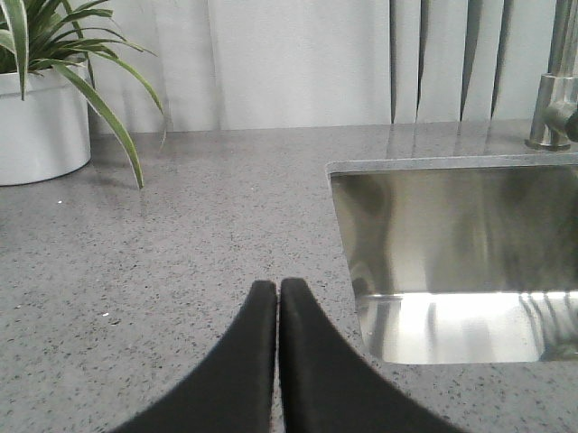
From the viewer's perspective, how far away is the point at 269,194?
0.48 metres

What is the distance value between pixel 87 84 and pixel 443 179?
0.44m

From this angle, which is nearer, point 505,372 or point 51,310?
point 505,372

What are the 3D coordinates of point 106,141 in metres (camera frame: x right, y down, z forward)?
(-0.265, -0.087, 0.701)

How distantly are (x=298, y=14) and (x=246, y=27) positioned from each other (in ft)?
0.26

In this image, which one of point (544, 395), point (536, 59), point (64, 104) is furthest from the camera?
point (536, 59)

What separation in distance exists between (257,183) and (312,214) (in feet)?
0.34

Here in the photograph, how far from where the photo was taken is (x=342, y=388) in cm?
6.9

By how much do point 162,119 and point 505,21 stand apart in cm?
54.2

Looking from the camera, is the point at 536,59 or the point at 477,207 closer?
the point at 477,207

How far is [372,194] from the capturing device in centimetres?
57.8

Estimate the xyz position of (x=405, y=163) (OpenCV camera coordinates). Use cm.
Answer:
(16.5, -4.2, 56.8)

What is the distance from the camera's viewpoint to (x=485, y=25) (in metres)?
0.66

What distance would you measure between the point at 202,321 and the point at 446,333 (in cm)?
38.5

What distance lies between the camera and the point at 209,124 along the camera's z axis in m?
0.73

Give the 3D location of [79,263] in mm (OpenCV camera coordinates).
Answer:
(-158, 54, 364)

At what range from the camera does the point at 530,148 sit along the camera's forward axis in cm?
58.7

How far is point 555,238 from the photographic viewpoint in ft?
1.96

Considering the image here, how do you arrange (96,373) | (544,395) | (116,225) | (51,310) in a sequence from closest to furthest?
(544,395) → (96,373) → (51,310) → (116,225)

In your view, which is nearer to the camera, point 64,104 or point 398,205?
point 64,104

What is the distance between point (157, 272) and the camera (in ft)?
1.14

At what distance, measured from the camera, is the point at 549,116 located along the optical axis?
0.56 meters

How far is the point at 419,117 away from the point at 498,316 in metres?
0.32
